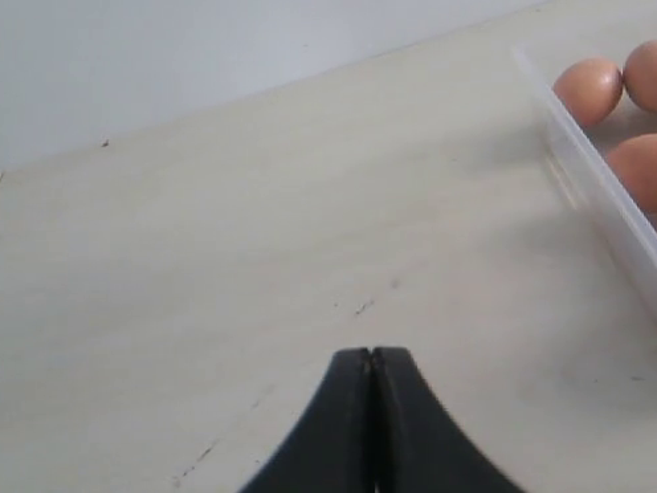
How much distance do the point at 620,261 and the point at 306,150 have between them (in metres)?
0.28

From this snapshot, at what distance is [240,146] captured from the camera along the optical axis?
58.6 cm

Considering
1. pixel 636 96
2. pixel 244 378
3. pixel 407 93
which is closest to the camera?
pixel 244 378

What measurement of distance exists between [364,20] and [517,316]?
0.40 m

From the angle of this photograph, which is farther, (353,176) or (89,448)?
(353,176)

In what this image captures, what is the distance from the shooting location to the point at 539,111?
47.8 centimetres

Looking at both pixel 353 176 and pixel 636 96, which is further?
pixel 353 176

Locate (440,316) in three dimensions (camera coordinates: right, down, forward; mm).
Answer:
(60, 38, 351)

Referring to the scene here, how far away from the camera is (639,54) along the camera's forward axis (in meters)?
0.41

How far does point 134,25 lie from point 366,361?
1.936 feet

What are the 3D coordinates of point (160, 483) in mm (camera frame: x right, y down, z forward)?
(-79, 112, 322)

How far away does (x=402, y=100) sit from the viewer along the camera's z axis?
566mm

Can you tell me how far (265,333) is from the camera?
38.0 cm

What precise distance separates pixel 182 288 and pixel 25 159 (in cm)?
35.0

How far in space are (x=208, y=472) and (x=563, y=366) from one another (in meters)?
0.17

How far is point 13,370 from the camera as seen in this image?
0.42 meters

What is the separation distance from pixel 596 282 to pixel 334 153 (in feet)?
0.83

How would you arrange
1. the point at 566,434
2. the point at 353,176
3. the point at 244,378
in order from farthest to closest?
the point at 353,176 → the point at 244,378 → the point at 566,434

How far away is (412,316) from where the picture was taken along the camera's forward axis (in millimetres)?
357

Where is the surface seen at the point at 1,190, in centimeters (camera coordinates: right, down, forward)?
(-31.7, -5.5, 65.7)

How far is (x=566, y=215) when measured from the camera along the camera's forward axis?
0.38 m

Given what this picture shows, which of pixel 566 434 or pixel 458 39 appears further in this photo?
pixel 458 39

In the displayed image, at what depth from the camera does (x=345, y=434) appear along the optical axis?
87 mm
